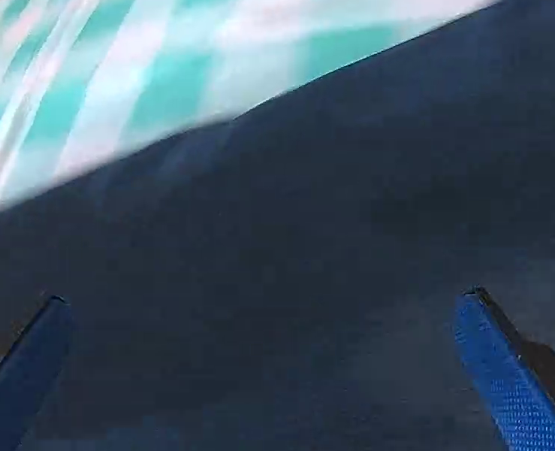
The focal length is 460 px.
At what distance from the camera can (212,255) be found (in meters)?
0.204

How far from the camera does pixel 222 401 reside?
17.6cm

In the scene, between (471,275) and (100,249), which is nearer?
(471,275)

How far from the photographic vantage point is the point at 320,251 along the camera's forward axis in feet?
0.606

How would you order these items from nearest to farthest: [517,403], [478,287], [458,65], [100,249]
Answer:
[517,403] → [478,287] → [458,65] → [100,249]

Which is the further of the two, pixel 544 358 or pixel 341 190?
pixel 341 190

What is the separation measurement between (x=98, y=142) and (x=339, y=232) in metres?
0.181

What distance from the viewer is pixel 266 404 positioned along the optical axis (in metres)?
0.170

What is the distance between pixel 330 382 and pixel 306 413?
0.015 m

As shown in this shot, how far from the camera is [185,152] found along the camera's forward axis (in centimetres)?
22.7

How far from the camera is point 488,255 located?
0.513 ft

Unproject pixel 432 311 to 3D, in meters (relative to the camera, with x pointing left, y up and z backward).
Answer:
(-0.056, -0.032, -0.161)

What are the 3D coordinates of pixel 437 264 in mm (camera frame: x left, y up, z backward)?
(-59, -15, -164)

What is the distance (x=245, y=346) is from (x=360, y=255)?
0.192 ft

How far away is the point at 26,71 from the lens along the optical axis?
1.239 feet

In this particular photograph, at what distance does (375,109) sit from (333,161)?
1.17 inches

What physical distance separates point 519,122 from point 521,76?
0.023 meters

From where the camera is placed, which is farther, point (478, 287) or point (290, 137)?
point (290, 137)

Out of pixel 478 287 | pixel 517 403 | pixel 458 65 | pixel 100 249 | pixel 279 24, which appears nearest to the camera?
pixel 517 403

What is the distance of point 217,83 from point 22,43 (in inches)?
11.94

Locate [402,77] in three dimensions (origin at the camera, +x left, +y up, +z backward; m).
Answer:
(-0.056, 0.064, -0.193)

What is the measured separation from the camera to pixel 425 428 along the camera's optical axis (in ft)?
0.481

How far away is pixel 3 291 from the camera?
24.6 centimetres
